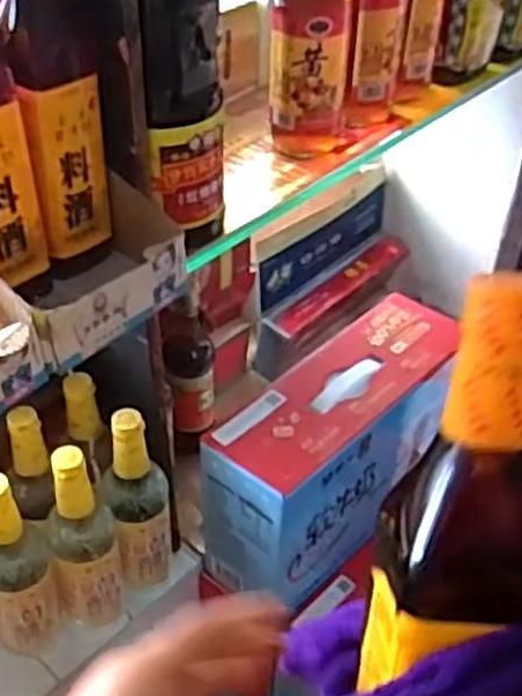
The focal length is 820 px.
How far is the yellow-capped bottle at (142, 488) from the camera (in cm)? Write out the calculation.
Endpoints: (115, 411), (160, 584)
Real span ≈ 17.6 cm
Span in the image = √((160 - 115)² + (584 - 411)²) = 179 px
Distance from the camera = focal length × real span / span in the image = 820 × 17.6 / 179 = 80.6 cm
